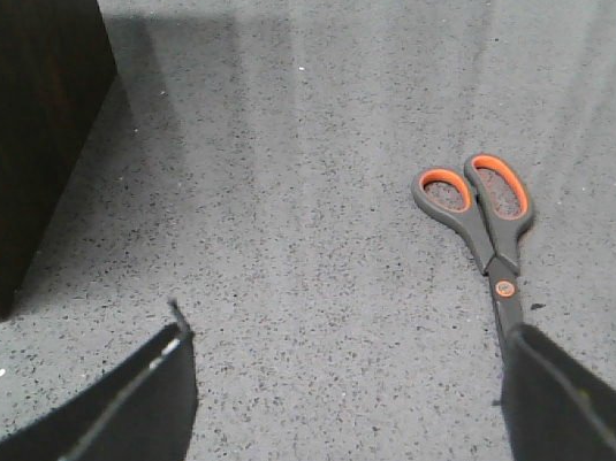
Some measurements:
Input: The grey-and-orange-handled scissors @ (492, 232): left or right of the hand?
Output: Right
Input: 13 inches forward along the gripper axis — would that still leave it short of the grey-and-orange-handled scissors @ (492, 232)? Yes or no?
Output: No
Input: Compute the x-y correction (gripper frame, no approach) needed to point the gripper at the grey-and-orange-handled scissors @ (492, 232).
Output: 3.5 inches right; 2.7 inches down
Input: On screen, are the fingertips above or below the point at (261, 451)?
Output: Above
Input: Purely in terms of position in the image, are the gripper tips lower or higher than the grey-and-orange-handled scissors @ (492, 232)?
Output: Lower
